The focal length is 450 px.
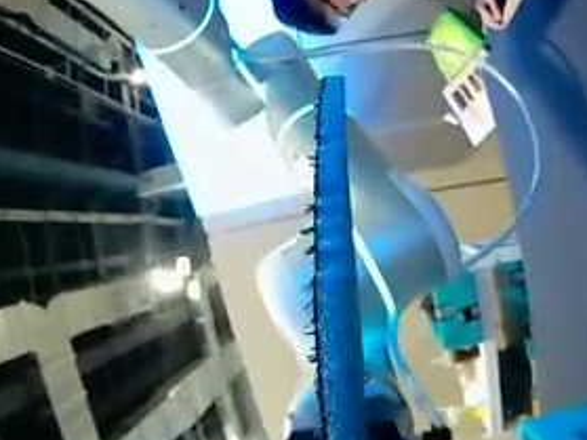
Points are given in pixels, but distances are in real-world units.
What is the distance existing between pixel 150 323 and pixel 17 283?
87.13 inches

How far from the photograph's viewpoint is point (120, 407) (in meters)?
4.937

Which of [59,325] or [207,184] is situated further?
[59,325]

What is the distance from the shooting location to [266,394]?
8.023 ft

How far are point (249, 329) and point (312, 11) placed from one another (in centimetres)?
179.0

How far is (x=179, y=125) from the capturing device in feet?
6.200

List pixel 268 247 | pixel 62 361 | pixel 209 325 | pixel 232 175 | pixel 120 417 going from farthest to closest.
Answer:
pixel 209 325
pixel 120 417
pixel 62 361
pixel 268 247
pixel 232 175

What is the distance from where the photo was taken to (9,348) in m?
3.755

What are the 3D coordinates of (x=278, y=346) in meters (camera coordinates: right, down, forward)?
(-0.089, 0.688, 2.377)

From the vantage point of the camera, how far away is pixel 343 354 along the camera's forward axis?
0.262 feet

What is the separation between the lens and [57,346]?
14.255 ft

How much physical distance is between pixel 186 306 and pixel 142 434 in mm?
2127

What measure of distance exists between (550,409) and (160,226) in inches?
250.74

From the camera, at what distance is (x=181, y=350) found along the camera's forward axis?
631.2cm

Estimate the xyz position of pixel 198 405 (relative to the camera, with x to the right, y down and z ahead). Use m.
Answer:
(-1.539, 2.784, 6.363)

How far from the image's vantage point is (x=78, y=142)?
5.350m

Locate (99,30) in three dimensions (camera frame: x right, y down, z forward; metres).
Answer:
(-2.997, -2.978, 5.936)

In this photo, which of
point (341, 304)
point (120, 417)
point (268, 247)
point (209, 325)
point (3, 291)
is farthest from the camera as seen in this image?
point (209, 325)

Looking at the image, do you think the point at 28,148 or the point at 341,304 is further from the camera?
the point at 28,148

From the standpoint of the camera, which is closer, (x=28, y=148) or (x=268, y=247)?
(x=268, y=247)

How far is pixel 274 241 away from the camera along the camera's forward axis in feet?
7.536

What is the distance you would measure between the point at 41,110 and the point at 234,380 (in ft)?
16.573

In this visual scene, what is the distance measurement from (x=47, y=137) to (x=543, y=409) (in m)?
5.651
